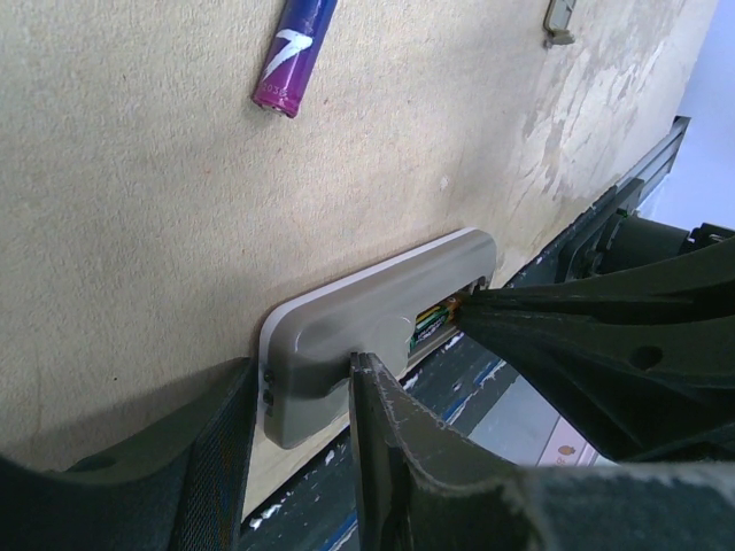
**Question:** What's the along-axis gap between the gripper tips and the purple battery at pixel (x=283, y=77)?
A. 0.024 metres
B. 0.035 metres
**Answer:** A. 0.024 metres

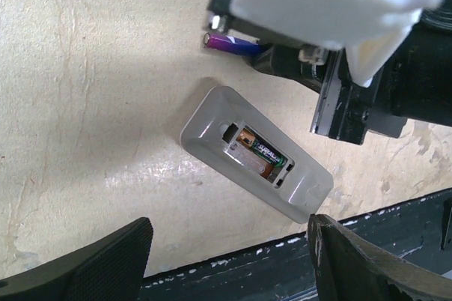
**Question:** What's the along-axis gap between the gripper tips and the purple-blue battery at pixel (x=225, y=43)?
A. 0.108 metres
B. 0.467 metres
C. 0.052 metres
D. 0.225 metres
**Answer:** A. 0.108 metres

